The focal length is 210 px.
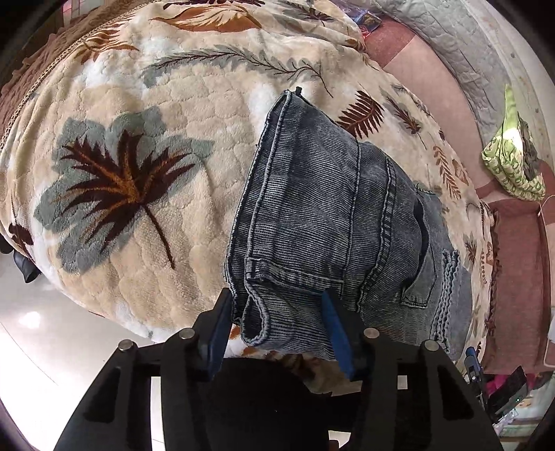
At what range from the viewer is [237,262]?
11.7 centimetres

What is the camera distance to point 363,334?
7.3 centimetres

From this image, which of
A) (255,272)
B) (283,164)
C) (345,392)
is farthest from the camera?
(345,392)

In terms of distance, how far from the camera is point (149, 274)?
11.7 centimetres

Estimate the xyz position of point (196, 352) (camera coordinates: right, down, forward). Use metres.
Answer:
(-0.030, 0.042, 0.067)

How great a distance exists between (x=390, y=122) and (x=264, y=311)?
0.36 meters

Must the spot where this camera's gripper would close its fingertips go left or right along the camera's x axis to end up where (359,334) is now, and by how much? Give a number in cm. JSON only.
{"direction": "right", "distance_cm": 3.3}

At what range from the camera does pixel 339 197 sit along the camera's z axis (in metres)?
0.14

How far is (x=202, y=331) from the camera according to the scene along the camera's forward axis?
0.08m

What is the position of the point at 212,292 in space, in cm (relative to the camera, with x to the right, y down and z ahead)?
(-4.2, 3.5, 13.2)

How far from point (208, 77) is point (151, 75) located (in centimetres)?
5.6

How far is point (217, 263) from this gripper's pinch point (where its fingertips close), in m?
0.04

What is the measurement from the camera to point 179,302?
0.12 m

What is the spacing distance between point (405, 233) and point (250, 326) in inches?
5.43

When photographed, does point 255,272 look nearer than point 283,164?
Yes

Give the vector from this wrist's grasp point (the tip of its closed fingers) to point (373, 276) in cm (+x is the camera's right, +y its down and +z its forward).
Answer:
(7.0, -0.7, 1.0)

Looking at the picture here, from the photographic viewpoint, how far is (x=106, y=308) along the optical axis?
0.11 m

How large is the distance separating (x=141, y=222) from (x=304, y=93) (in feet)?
0.63

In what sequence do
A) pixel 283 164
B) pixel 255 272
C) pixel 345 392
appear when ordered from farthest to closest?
pixel 345 392 > pixel 283 164 > pixel 255 272

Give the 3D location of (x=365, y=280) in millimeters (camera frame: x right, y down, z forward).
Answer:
(62, 29, 137)

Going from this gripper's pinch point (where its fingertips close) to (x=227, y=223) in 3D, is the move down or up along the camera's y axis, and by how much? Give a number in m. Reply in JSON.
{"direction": "up", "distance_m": 0.045}

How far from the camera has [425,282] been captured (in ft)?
0.68

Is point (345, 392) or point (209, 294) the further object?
point (345, 392)

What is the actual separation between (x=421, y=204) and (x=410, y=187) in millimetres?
19

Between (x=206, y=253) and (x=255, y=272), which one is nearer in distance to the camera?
(x=255, y=272)

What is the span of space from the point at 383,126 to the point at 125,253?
36.0 centimetres

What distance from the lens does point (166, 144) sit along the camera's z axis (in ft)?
0.42
